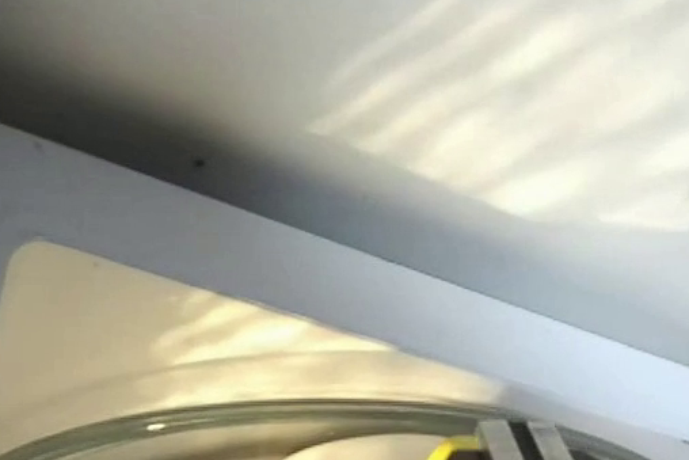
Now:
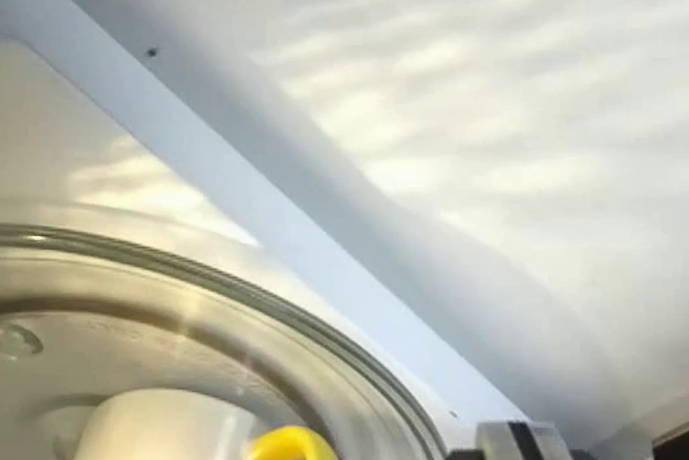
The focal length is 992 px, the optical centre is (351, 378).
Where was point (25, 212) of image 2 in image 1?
[116, 394]
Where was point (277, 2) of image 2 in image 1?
[320, 59]
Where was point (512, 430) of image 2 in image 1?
on the gripper
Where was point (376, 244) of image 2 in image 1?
[533, 272]
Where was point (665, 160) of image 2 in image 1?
out of view
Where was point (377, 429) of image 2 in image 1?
out of view
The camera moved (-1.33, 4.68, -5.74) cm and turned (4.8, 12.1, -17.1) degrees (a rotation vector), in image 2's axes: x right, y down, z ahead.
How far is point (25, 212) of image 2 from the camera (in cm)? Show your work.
In image 1: (116, 394)
Lens distortion: small
Corrected for the turn = (116, 394) rotated by (-4.8, -12.1, 17.1) degrees = (-125, 373)
Disparity in y = 373 − 212 = 161 px
Pixels from centre = 373 − 378 = -5 px
Depth = (focal length × move down − pixels from centre × move ahead) ÷ disparity = (992 × 4.68 − (-5) × (-5.74)) ÷ 161 = (4642.56 − 28.7) ÷ 161 = 4613.86 ÷ 161 = 28.7 cm
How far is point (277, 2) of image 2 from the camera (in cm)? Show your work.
In image 1: (320, 59)
Lens distortion: small
Corrected for the turn = (320, 59) rotated by (-4.8, -12.1, 17.1) degrees = (196, 116)
Disparity in y = 116 − 2 = 114 px
Pixels from centre = 116 − 378 = -262 px
Depth = (focal length × move down − pixels from centre × move ahead) ÷ disparity = (992 × 4.68 − (-262) × (-5.74)) ÷ 114 = (4642.56 − 1503.88) ÷ 114 = 3138.68 ÷ 114 = 27.5 cm
